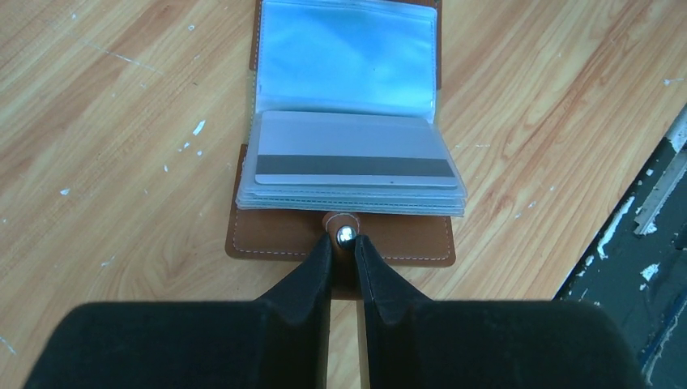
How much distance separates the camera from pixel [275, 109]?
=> 177 millimeters
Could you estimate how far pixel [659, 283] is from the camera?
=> 211 millimeters
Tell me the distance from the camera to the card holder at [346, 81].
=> 182 millimeters
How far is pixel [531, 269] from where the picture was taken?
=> 200 millimeters
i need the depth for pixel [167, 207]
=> 175 millimeters
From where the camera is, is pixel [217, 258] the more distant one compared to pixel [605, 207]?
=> No
